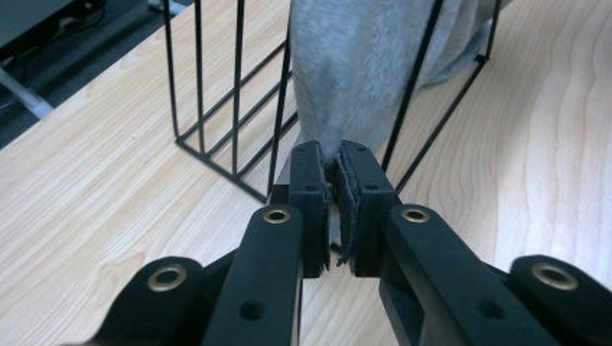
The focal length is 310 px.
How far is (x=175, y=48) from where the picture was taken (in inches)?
12.20

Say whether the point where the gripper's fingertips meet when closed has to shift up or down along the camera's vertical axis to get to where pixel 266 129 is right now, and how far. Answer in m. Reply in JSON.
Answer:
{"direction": "up", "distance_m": 0.036}

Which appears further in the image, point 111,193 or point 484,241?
point 111,193

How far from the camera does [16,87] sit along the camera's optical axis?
119.9 cm

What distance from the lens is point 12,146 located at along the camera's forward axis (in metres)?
0.263

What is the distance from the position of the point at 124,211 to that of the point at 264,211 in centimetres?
18.0

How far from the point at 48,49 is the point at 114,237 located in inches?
73.97

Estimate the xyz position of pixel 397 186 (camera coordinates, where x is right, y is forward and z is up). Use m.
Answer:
(0.058, 0.197, -0.008)

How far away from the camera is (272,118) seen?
0.795 ft

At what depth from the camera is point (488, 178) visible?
7.63 inches

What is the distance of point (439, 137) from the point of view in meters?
0.214

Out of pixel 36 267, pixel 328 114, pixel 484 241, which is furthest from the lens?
pixel 36 267

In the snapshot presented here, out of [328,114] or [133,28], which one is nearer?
[328,114]

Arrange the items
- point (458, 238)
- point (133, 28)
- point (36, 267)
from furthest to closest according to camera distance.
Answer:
point (133, 28)
point (36, 267)
point (458, 238)

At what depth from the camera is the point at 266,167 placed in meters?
0.220

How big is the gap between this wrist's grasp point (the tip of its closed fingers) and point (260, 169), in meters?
0.116

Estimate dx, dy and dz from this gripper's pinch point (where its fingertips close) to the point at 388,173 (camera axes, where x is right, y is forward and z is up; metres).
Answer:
(0.044, 0.093, 0.002)

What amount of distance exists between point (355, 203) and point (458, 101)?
0.181 m

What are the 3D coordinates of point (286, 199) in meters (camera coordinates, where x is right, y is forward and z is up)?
(-0.006, 0.095, -0.008)

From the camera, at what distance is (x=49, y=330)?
7.03 inches

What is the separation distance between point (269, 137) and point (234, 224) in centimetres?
7.0

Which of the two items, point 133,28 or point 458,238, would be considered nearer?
point 458,238

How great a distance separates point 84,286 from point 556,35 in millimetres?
388

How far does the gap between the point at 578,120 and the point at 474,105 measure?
0.210ft

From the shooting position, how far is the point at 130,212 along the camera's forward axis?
21.4 centimetres

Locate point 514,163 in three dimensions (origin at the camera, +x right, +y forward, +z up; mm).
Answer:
(132, 197, 6)

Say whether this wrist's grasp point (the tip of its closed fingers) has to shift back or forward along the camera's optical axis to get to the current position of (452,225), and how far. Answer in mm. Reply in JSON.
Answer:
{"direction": "forward", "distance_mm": 70}
